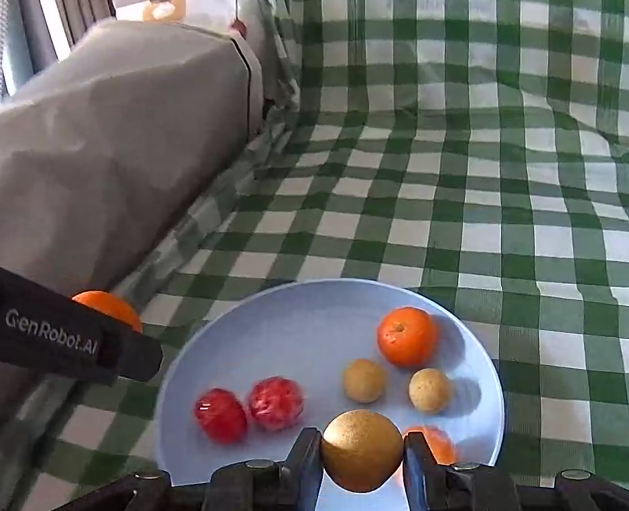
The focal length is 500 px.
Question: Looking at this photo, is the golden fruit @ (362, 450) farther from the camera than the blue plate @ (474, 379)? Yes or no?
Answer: No

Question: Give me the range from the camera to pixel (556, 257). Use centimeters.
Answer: 36.3 cm

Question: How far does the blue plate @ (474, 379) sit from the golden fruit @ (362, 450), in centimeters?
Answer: 17.1 cm

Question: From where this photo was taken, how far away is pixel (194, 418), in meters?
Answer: 0.276 m

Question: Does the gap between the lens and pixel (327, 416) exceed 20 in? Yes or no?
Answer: No

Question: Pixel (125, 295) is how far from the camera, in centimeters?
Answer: 36.4 cm

